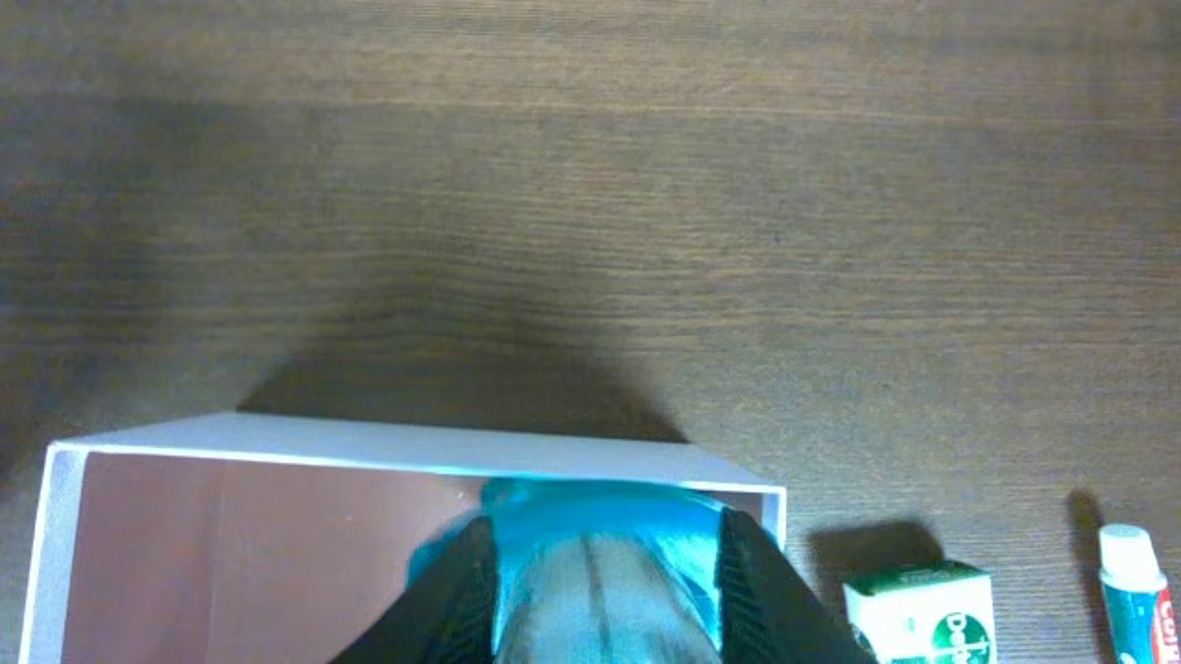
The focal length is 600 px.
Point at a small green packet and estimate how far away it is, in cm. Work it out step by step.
Location: (921, 609)
Edge pixels: (846, 611), (991, 611)
Size in the image = 991 - 846 = 145 px
True size: about 5.8 cm
Distance = focal length * true size / size in the image = 600 * 5.8 / 145 = 24.0 cm
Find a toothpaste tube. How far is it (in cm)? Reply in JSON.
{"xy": [1128, 581], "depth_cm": 26.0}
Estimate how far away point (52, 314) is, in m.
0.238
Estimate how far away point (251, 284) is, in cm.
24.5
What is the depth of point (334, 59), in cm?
25.3
